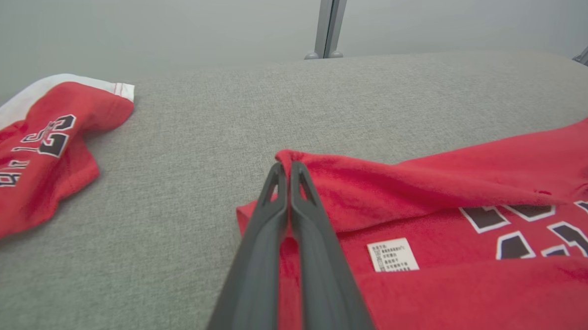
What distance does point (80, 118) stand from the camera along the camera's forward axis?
0.170m

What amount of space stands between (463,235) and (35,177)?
10.75 inches

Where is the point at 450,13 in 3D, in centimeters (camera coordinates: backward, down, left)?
(-61.4, -40.7, -41.8)

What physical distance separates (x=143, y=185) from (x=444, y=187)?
0.676ft

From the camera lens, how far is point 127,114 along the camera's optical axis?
0.722 feet

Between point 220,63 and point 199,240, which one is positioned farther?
point 220,63

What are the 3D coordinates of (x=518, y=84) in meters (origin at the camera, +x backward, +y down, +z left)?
(-0.307, -0.107, -0.299)

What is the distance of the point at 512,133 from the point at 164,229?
0.311m

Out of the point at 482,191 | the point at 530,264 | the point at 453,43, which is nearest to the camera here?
the point at 530,264

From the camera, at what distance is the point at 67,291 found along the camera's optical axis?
126mm

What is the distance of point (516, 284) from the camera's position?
13.0 centimetres

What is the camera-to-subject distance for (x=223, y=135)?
0.681ft

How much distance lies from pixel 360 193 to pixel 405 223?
43 millimetres

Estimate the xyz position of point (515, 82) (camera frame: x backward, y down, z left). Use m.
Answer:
(-0.309, -0.110, -0.297)

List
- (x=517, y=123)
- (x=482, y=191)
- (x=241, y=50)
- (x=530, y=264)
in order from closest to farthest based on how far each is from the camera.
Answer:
(x=530, y=264) < (x=482, y=191) < (x=517, y=123) < (x=241, y=50)

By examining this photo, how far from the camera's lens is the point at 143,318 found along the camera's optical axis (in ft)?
0.397

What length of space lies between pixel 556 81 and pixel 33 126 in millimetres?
618

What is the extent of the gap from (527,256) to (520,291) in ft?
0.105

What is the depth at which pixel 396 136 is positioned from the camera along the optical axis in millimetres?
215

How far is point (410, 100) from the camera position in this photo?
257 mm

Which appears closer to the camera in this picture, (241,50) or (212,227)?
(212,227)

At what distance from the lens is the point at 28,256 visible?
0.135 m

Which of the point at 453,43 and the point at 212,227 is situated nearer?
the point at 212,227
